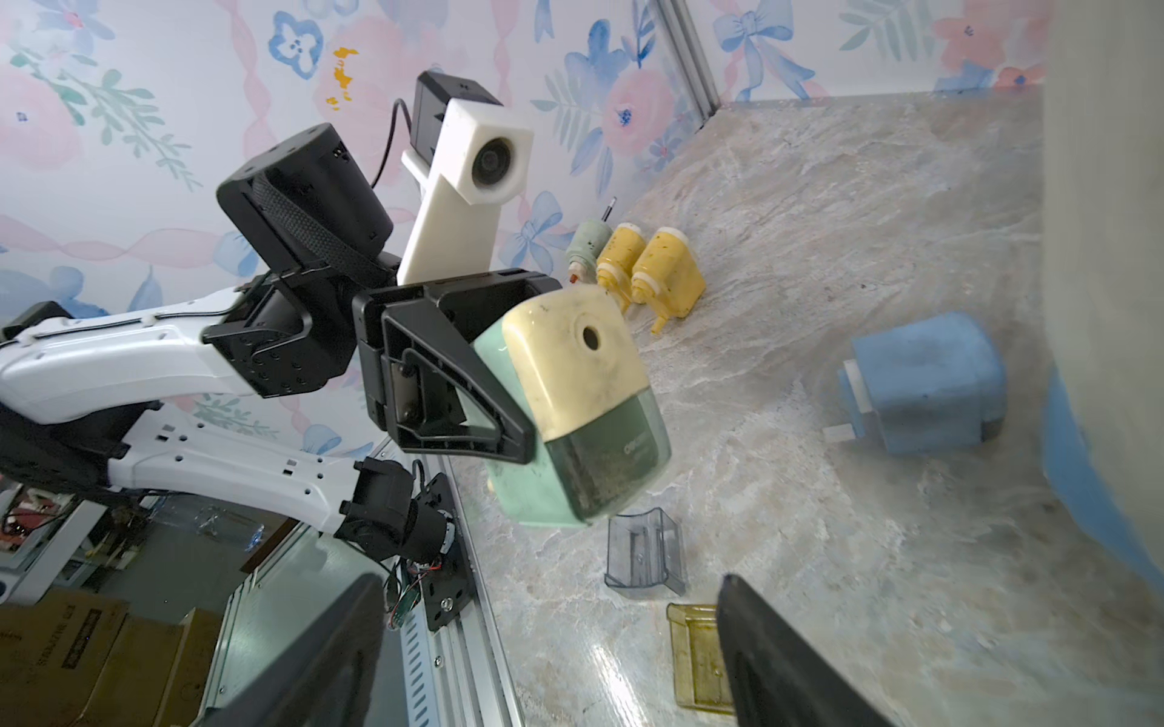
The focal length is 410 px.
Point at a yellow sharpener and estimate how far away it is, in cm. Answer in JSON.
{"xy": [668, 286], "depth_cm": 46.6}
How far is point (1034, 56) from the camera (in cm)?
38.9
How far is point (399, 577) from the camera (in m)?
0.554
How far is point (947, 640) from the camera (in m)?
0.238
